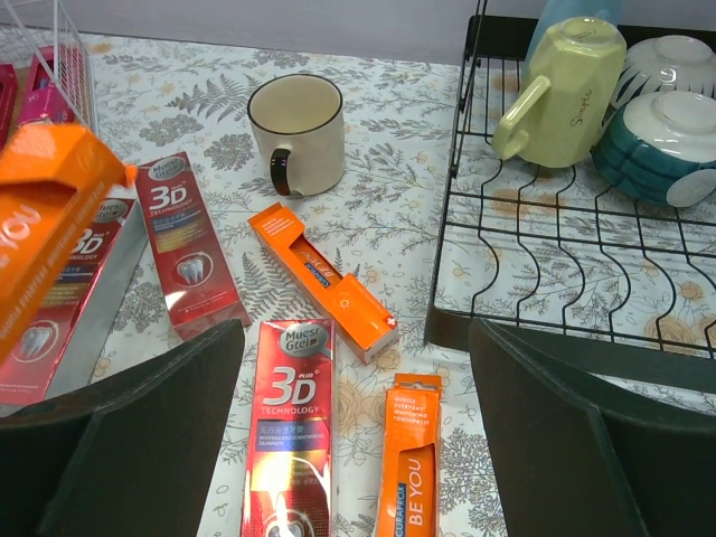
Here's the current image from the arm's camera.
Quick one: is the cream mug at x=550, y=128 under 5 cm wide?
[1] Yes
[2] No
[2] No
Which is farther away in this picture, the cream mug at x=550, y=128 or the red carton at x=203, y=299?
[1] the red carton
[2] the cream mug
[2] the cream mug
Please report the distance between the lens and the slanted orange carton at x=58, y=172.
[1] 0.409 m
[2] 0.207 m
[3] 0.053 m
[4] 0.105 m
[2] 0.207 m
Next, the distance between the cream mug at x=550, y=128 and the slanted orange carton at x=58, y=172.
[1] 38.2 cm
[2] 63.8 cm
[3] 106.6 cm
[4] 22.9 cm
[1] 38.2 cm
